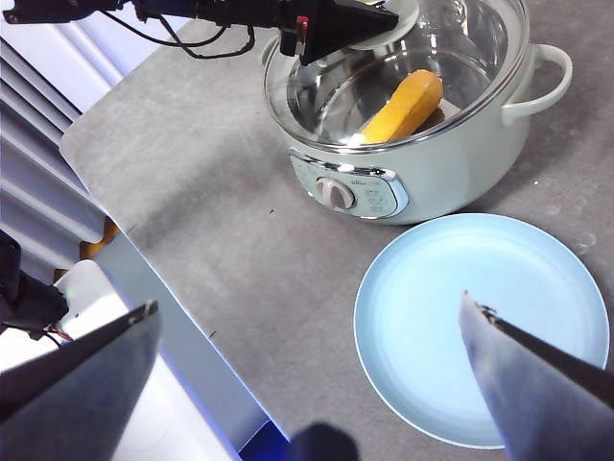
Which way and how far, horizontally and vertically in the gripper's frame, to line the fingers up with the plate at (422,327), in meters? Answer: Move 0.099 m to the right and 0.153 m down.
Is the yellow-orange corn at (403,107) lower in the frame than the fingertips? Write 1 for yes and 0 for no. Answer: 0.
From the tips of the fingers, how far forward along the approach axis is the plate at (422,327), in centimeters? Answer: 22.0 cm ahead.
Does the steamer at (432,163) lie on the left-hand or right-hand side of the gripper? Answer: The steamer at (432,163)? right.
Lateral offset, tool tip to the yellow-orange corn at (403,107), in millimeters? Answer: It's 87 mm to the right.
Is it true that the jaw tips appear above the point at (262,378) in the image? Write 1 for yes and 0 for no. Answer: 1.
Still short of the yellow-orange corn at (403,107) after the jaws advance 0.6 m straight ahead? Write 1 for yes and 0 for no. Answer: 0
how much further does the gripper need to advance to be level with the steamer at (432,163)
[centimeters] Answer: Approx. 23.4 cm.
